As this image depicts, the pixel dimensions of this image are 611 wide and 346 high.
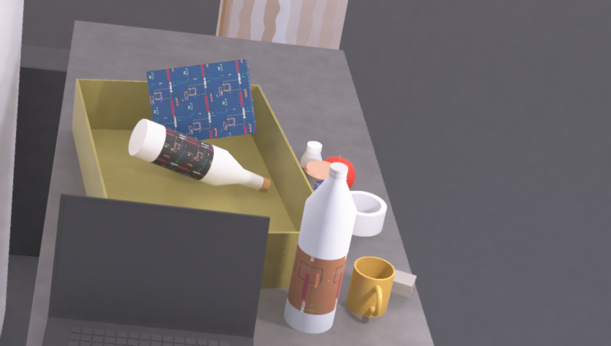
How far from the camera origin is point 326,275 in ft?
7.016

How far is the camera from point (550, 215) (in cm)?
468.4

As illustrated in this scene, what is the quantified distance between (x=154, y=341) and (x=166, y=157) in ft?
1.552

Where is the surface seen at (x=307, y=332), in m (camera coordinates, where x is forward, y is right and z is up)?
(2.195, 0.003, -0.279)

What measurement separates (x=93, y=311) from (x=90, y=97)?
0.698 metres

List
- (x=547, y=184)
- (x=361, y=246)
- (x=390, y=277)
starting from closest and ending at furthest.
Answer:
(x=390, y=277) → (x=361, y=246) → (x=547, y=184)

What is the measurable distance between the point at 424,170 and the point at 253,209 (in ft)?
7.789

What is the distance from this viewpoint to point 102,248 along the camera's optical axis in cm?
207.8

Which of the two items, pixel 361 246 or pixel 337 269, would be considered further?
pixel 361 246

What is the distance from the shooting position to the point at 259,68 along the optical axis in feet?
10.270

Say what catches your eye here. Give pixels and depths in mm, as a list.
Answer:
- box (204, 99): 2561 mm
- mug (370, 287): 2236 mm

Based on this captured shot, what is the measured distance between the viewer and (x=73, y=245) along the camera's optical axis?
81.56 inches

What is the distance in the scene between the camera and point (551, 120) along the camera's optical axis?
5429 mm

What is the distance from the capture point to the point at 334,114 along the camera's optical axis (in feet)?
9.751

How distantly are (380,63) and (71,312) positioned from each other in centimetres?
371.3

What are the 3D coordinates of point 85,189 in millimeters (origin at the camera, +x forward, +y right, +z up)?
(2489, -436, -34)

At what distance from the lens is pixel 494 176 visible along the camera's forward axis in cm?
488.5

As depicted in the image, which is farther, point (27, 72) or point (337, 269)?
point (27, 72)
